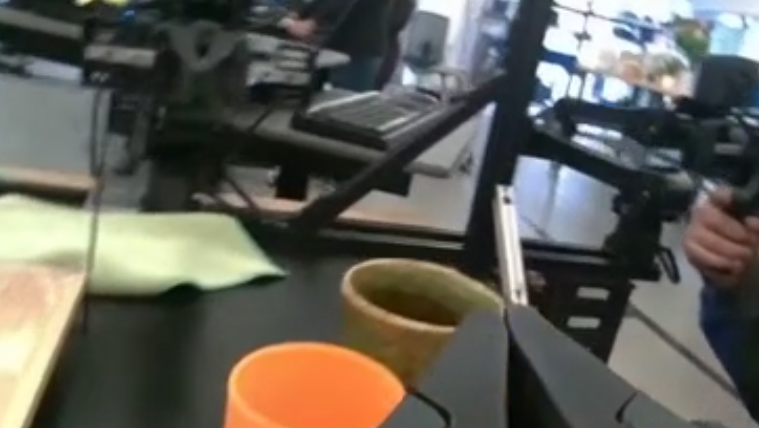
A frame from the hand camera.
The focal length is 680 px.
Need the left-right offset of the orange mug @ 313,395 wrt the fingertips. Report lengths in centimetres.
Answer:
8.1 centimetres left
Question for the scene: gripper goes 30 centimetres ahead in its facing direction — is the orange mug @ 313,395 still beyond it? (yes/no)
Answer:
no
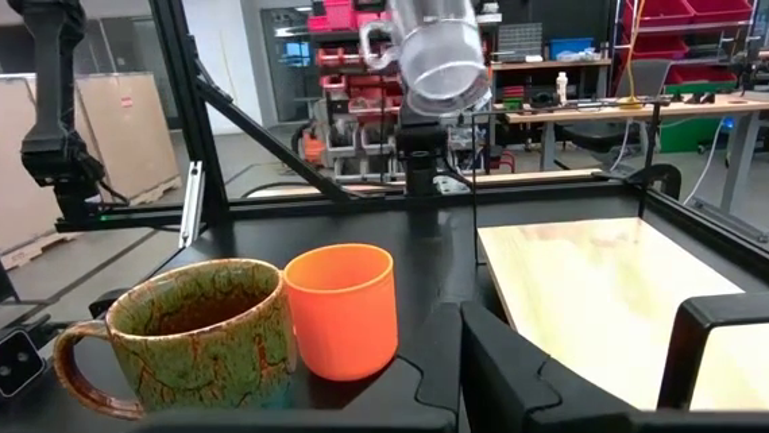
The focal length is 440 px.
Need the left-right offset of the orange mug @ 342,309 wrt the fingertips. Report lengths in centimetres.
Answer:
6.4 centimetres left
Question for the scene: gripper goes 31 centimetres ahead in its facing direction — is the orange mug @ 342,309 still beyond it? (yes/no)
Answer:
no
